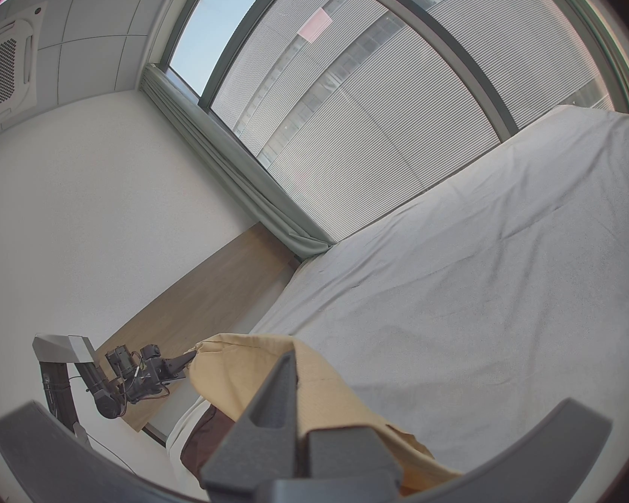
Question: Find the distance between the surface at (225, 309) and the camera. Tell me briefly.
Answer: The camera depth at the surface at (225, 309) is 1012 millimetres.

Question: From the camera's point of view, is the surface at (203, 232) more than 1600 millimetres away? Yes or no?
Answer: No.

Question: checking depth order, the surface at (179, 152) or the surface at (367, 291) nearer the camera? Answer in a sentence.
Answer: Depth-wise, of the surface at (179, 152) and the surface at (367, 291), the nearer is the surface at (367, 291).

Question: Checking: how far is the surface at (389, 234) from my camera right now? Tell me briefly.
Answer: The camera depth at the surface at (389, 234) is 848 millimetres.

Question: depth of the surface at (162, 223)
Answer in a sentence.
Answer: The estimated depth of the surface at (162, 223) from the camera is 991 millimetres.

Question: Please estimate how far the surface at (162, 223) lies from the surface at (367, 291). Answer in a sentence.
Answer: The vector from the surface at (162, 223) to the surface at (367, 291) has a length of 1214 millimetres.

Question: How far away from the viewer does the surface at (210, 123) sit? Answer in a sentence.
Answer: The distance between the lens and the surface at (210, 123) is 1170 millimetres.

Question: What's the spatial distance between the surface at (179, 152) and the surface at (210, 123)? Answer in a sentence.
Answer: The surface at (179, 152) and the surface at (210, 123) are 372 millimetres apart.

